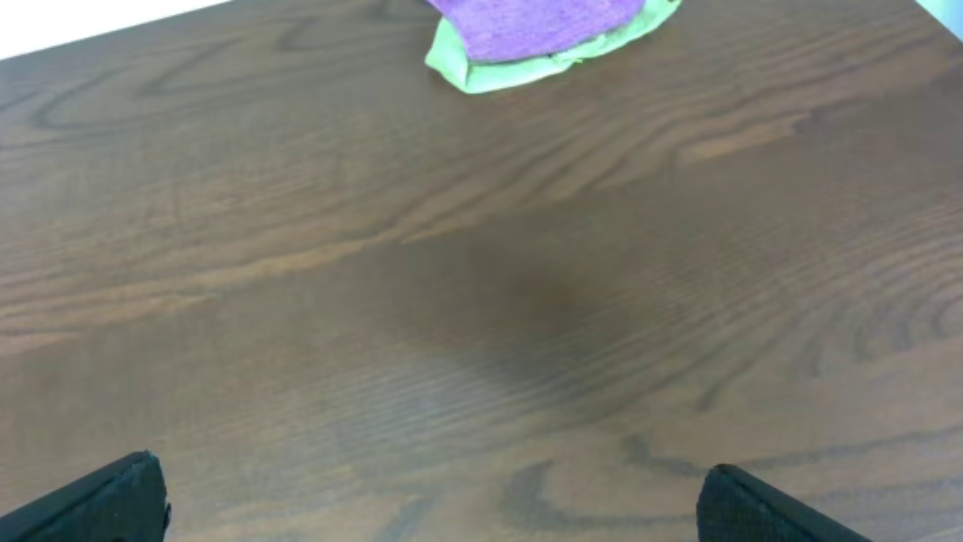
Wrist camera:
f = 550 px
> The lime-green cloth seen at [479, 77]: lateral and vertical shift needed to align the TCP (cm)? Format: JSON Use signs: + is right and up.
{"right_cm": 4.1, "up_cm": 5.2}
> Tool tip moves 20 cm along its heading. Still short of the lime-green cloth afterwards? Format: JSON
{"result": true}
